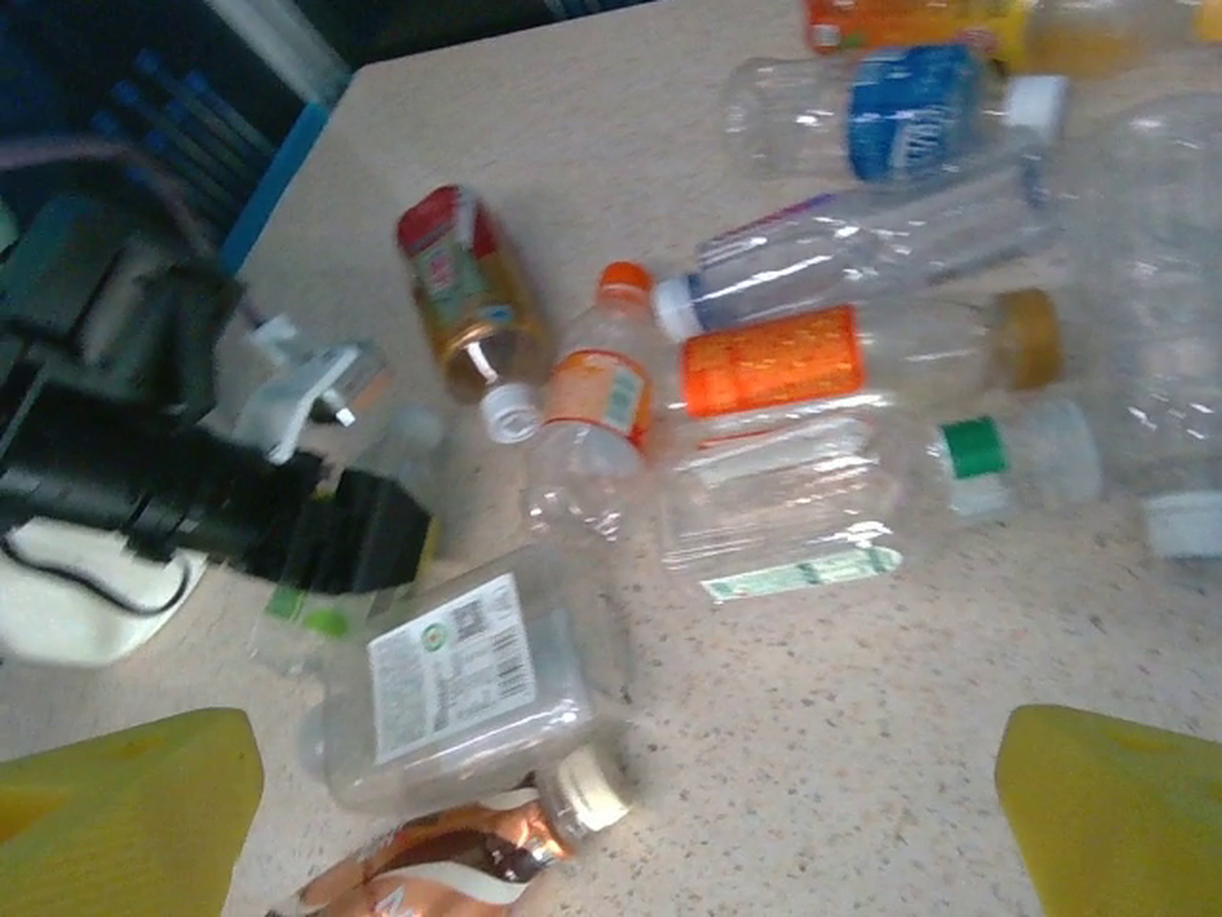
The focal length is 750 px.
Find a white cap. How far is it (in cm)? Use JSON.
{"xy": [510, 411], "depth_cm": 39.7}
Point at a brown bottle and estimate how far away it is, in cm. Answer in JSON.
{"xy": [478, 306], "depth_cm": 41.4}
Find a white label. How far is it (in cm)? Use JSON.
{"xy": [451, 669], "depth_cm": 33.1}
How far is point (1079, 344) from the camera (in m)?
0.282
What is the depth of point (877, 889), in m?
0.266
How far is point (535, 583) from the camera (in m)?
0.328
